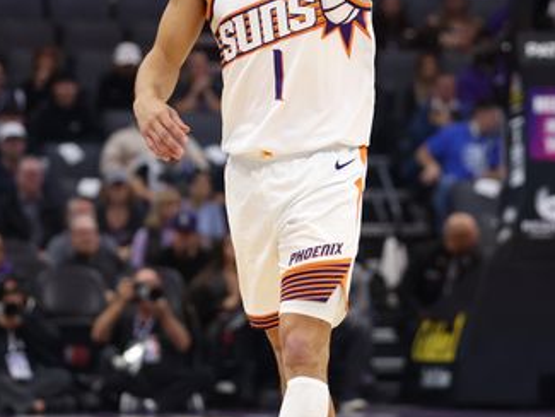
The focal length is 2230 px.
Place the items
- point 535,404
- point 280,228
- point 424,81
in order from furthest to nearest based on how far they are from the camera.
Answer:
point 424,81, point 535,404, point 280,228

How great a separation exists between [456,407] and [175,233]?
2.74 meters

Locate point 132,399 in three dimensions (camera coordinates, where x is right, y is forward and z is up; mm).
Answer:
(-1103, 17080, -1449)

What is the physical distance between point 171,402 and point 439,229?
295 cm

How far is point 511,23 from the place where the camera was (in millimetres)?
16940

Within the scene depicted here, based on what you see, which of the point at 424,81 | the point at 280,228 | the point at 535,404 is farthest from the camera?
the point at 424,81

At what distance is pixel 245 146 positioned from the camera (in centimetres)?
689

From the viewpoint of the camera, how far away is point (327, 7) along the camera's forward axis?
22.7 ft

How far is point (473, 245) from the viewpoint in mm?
17253

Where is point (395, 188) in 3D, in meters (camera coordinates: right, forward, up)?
(1.04, 19.75, 0.17)

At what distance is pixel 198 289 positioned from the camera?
17.5 metres

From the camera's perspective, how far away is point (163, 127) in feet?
22.4

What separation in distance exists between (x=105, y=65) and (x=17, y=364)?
3965mm

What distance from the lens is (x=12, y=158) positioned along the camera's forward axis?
18.6m

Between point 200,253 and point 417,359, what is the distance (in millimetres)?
1945

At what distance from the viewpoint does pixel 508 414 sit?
52.7 ft

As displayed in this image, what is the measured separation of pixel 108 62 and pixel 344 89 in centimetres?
1312

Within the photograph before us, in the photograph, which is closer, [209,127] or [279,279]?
[279,279]

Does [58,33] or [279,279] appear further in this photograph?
[58,33]

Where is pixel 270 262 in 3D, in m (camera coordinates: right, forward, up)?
(-0.02, 6.90, -0.17)

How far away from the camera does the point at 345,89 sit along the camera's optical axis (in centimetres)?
689

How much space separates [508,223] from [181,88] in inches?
165

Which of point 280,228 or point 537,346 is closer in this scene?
point 280,228
